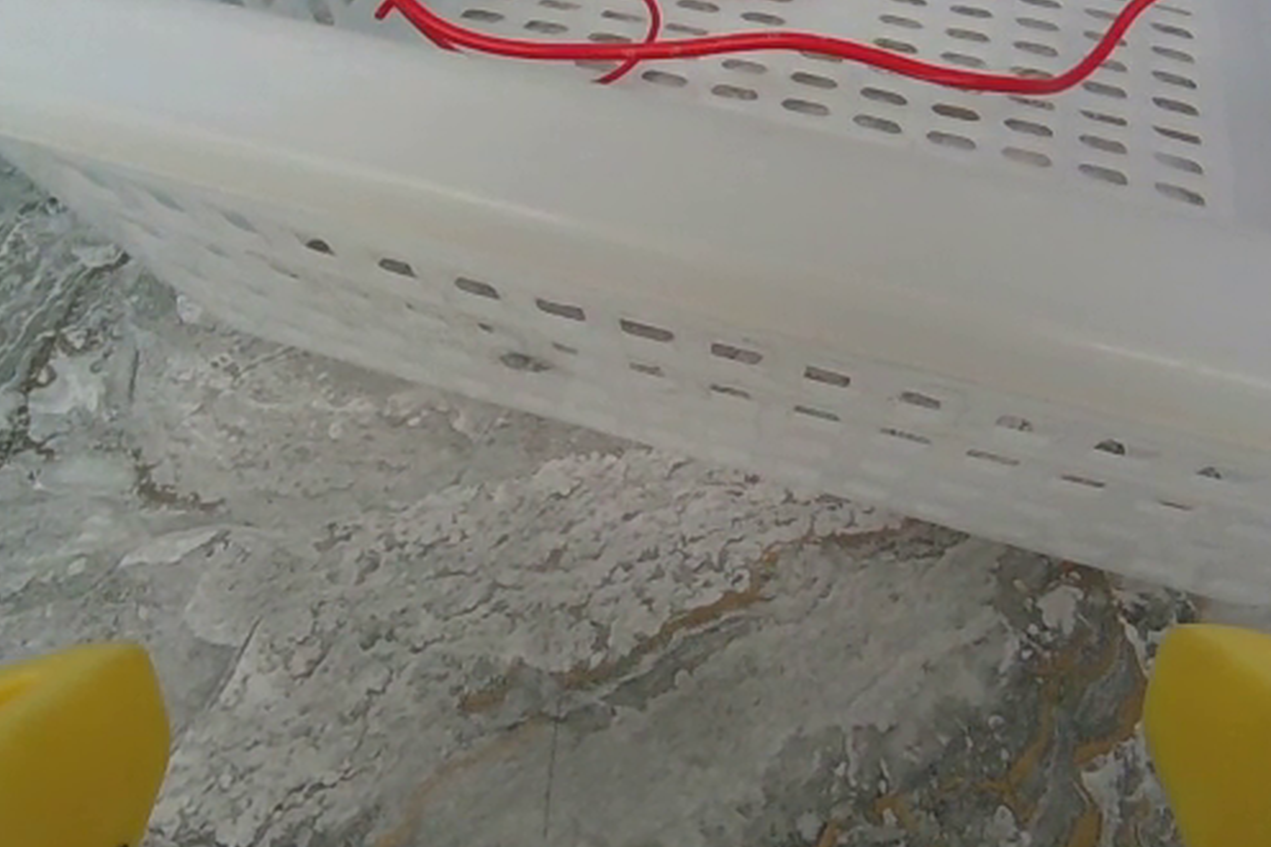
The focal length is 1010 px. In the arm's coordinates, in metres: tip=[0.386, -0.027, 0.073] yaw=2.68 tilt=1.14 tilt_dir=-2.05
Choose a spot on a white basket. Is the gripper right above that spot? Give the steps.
White basket: pixel (1079, 324)
Where the gripper would land: (646, 833)
Error right in the picture ≈ 0.025 m
Error up in the picture ≈ 0.006 m
Picture right, in the arm's axes = (cos(yaw), sin(yaw)) = (cos(2.68), sin(2.68)) = (-0.895, 0.445)
Picture up, in the arm's axes = (-sin(yaw), cos(yaw)) = (-0.445, -0.895)
Move = error right * picture right + error up * picture up = 0.025 * (-0.895, 0.445) + 0.006 * (-0.445, -0.895) = (-0.025, 0.006) m
New position = tip + move = (0.386, -0.027) + (-0.025, 0.006) = (0.361, -0.021) m
Length of the move = sqrt((-0.025)^2 + 0.006^2) = 0.026 m
Lined up (within 0.02 m)? 0.026 >= 0.02, so no
